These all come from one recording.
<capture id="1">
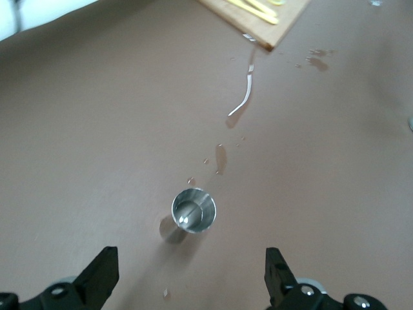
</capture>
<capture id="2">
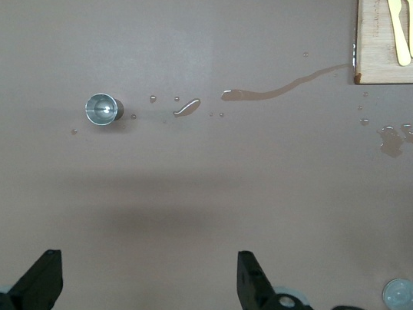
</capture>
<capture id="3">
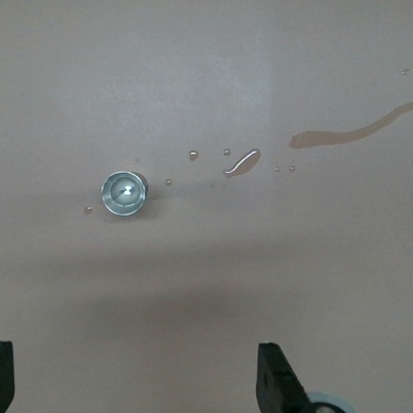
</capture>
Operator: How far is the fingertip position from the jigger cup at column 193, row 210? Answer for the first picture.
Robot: 11.4 centimetres
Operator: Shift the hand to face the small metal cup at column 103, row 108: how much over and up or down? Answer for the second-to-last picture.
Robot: 9.5 centimetres to the left; 9.0 centimetres up
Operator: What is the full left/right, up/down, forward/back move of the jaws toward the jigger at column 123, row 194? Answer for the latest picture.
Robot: 4.4 centimetres to the left; 2.6 centimetres up; 39.0 centimetres forward
